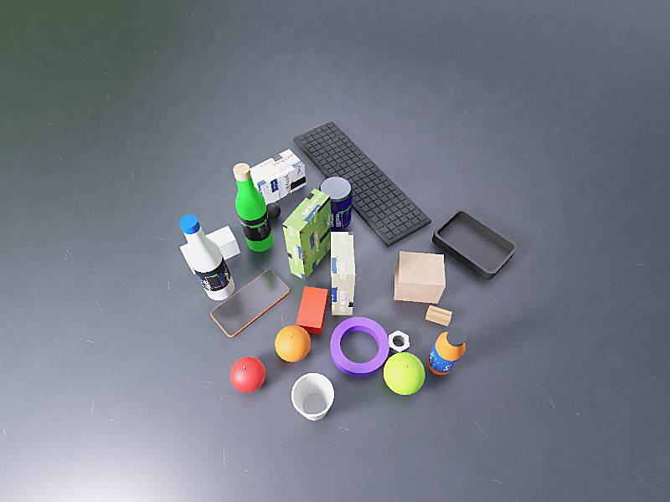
Q1. Let me check the distance from the point at <337, 200> to the bottle @ <252, 211>.
[A] 18.2cm [B] 88.1cm [C] 40.0cm [D] 193.6cm
A1. [A]

Q2. What is the distance between the camera and the point at <432, 229>?
[A] 174.4cm [B] 52.9cm [C] 316.8cm [D] 96.0cm
A2. [D]

Q3. I want to know how far the bottle @ <252, 211> is from the camera.
[A] 81.0cm [B] 158.2cm
A3. [A]

